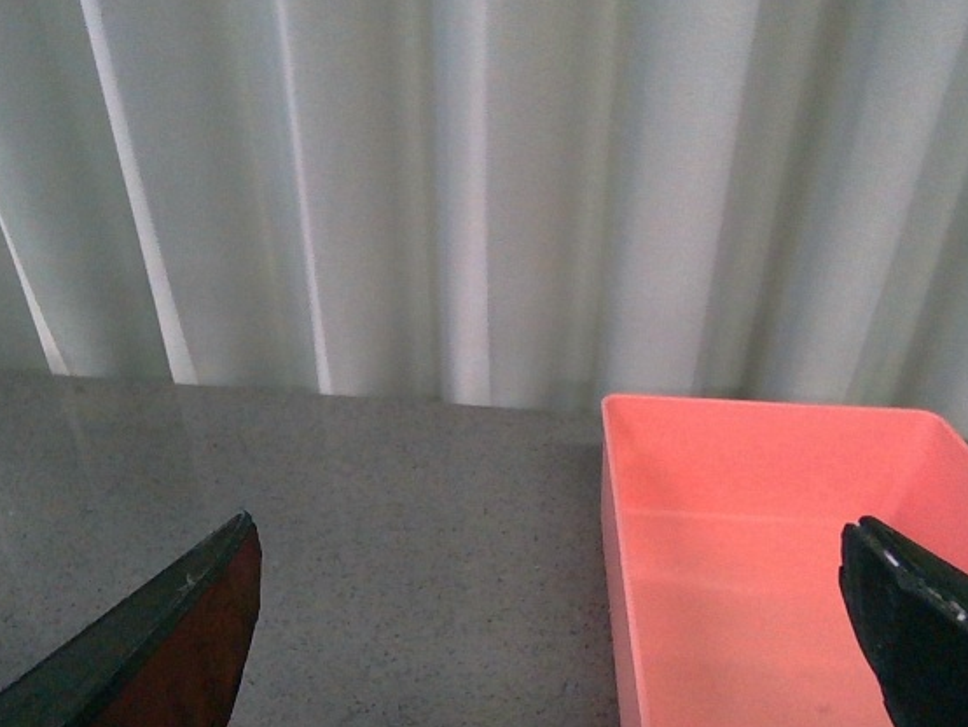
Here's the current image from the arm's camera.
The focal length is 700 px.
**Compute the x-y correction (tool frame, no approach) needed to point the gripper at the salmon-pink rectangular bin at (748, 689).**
151 millimeters to the right; 299 millimeters down

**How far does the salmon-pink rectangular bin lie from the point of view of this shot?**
414 millimeters

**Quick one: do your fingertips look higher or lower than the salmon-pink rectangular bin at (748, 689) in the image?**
higher

